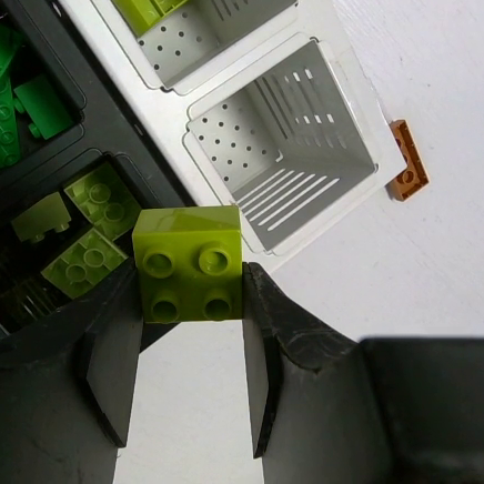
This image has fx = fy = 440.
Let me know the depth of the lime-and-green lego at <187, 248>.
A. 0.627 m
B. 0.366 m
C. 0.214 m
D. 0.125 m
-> D. 0.125 m
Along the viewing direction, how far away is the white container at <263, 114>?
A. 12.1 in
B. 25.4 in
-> A. 12.1 in
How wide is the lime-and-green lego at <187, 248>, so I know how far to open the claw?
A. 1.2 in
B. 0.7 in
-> A. 1.2 in
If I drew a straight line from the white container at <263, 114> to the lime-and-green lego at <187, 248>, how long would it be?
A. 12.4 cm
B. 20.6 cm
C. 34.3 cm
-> B. 20.6 cm
